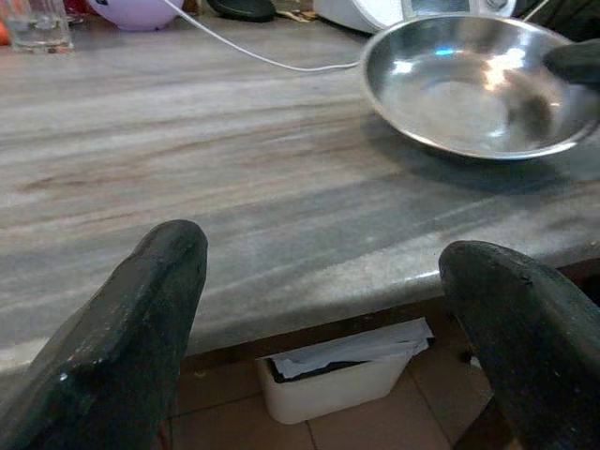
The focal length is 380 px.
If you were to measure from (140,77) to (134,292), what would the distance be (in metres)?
0.350

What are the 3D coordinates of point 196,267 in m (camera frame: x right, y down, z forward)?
(-0.025, 0.011, 0.092)

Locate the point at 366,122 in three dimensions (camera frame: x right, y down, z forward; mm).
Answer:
(48, -77, 288)

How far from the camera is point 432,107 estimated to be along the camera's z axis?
28.1 centimetres

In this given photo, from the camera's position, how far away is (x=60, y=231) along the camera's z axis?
173 millimetres

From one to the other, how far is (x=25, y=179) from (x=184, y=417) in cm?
76.3

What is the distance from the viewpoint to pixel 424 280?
16.3 cm

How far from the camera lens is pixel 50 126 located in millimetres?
262

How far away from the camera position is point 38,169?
0.708 ft

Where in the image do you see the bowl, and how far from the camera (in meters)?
(469,84), 0.289 meters

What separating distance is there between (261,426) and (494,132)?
77.6 centimetres

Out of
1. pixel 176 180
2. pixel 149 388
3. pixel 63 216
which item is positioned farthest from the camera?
pixel 176 180

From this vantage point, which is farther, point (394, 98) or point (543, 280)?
point (394, 98)

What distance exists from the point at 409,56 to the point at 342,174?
0.134m

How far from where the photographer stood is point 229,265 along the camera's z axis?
161 mm

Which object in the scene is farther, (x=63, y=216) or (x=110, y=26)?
(x=110, y=26)

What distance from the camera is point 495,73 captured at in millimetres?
284

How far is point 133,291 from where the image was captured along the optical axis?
0.213 feet
